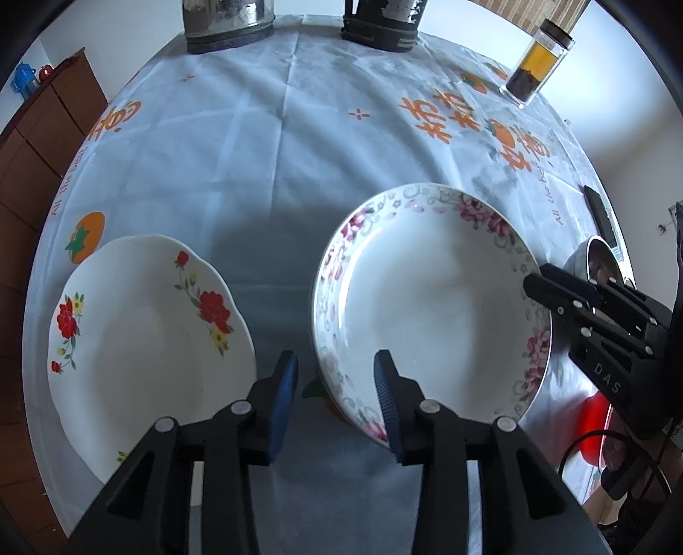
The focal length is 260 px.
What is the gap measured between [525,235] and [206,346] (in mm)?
288

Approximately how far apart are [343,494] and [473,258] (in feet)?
0.628

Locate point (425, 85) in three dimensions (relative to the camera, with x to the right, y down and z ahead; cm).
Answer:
(12.4, -28.1, 25.5)

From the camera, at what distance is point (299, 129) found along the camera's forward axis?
20.1 cm

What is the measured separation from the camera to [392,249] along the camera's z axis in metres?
0.168

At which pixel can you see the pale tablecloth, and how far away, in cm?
(255, 162), 18.7 cm

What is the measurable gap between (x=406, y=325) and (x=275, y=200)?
12.8 cm

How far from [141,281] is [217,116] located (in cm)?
17.9

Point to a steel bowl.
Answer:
[598,260]

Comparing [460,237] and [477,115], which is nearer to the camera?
[460,237]

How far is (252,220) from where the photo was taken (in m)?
0.174

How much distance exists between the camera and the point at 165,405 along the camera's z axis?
0.132 metres

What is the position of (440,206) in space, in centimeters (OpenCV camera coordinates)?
(7.4, -5.9, 16.4)

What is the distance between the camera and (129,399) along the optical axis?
0.129m

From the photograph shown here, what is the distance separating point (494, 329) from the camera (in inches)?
6.62

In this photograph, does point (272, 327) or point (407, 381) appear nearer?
point (407, 381)

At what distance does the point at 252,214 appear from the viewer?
0.574 feet

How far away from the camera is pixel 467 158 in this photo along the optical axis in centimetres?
22.1

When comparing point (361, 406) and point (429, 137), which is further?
point (429, 137)
